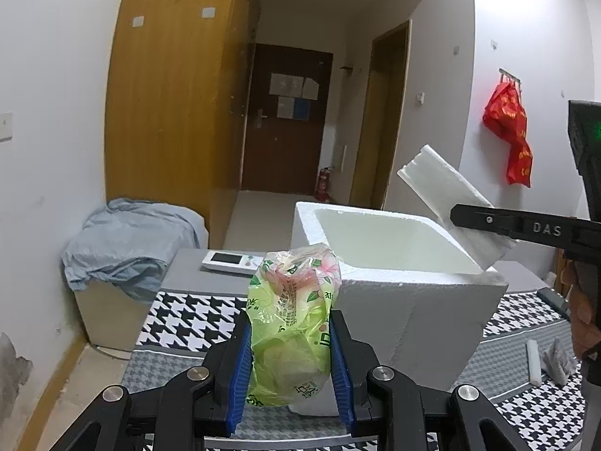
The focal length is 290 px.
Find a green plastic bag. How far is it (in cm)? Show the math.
Position in the image: (291, 321)
Edge pixels: (249, 319), (328, 329)
Apparent size = sqrt((328 - 249)**2 + (329 - 319)**2) = 80 px
True size ~ 3.2 cm
Depth = focal length * true size / apparent size = 290 * 3.2 / 80 = 11.6 cm
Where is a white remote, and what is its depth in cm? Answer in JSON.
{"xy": [231, 262], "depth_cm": 47.9}
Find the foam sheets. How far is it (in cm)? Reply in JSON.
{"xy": [441, 190], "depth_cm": 21.5}
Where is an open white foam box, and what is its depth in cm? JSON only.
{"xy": [408, 297], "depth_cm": 18.6}
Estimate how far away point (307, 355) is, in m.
0.101
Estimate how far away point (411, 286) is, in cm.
18.2
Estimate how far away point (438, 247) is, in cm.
29.1
